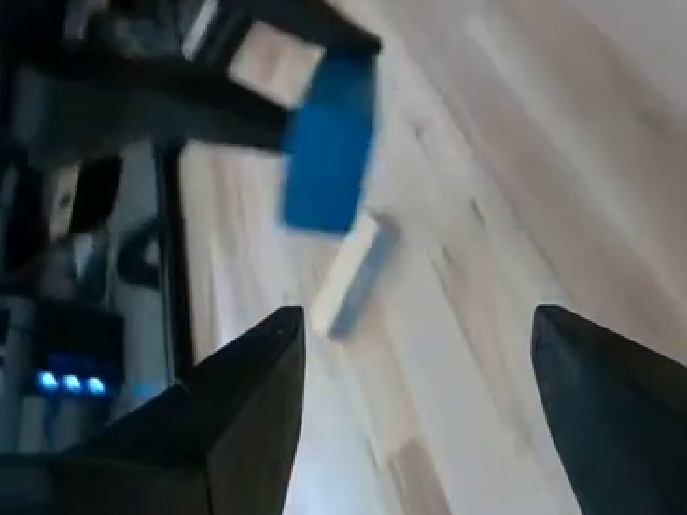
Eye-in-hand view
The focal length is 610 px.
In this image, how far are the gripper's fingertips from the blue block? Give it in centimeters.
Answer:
About 4.6 cm.
